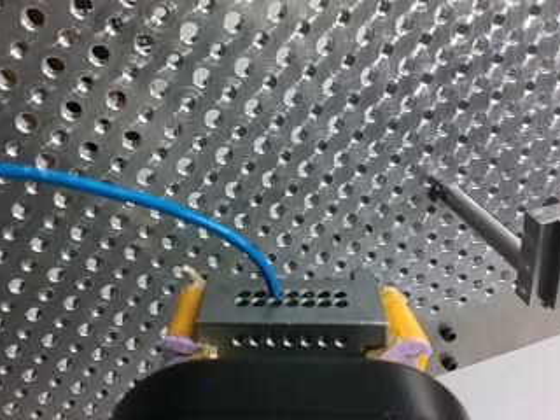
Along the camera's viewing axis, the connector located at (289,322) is 4.3 inches out.
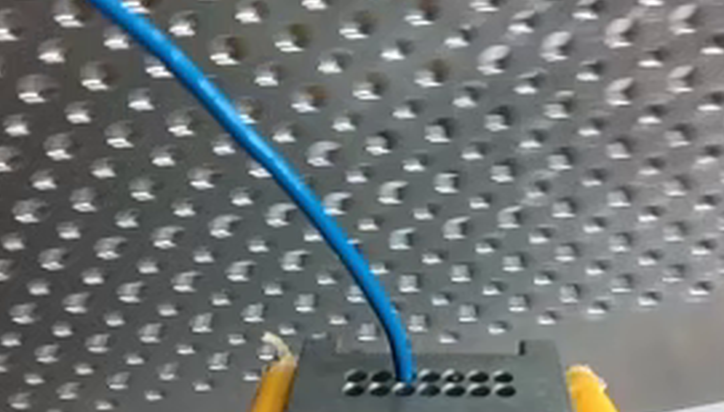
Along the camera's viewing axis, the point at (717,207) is 11.3 inches out.
